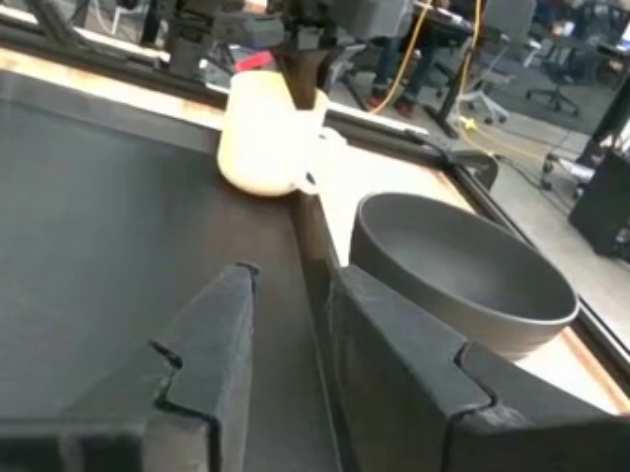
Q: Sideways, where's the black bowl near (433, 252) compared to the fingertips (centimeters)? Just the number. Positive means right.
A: 13.4
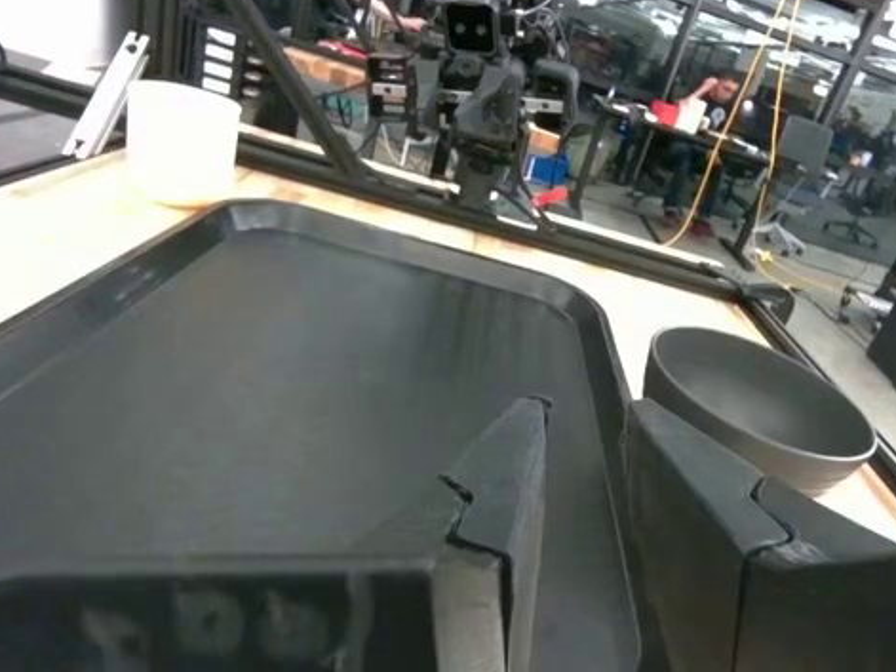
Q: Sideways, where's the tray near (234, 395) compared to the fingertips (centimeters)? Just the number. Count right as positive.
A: -18.1
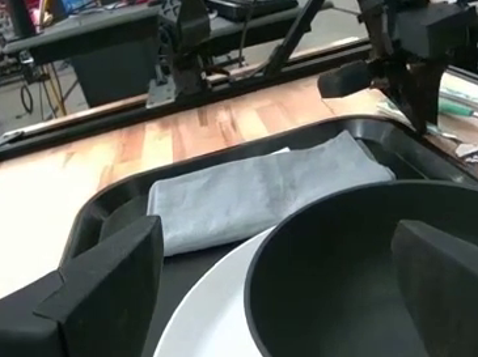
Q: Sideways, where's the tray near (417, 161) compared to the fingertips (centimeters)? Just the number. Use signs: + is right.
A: 16.5
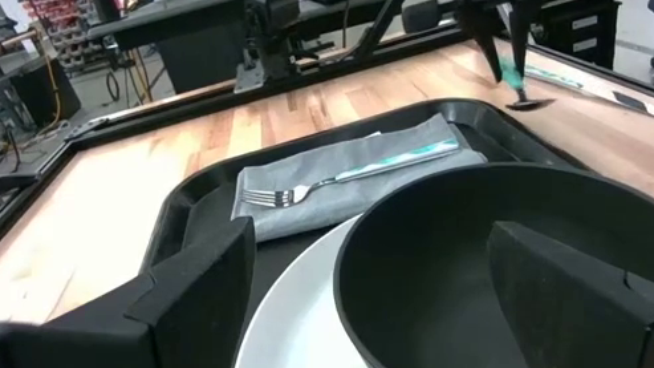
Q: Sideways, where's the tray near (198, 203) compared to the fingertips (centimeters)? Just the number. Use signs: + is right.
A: -15.5
